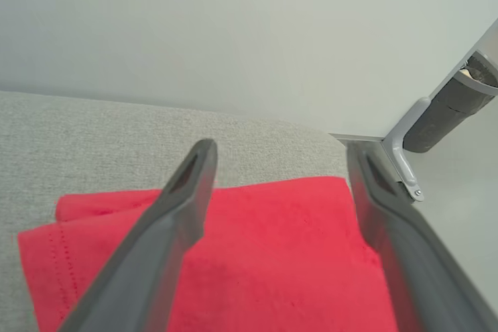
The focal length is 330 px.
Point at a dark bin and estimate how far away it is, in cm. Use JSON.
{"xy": [471, 90], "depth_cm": 86.9}
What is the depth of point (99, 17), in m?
0.505
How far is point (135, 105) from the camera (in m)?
0.323
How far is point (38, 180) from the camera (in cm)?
22.7
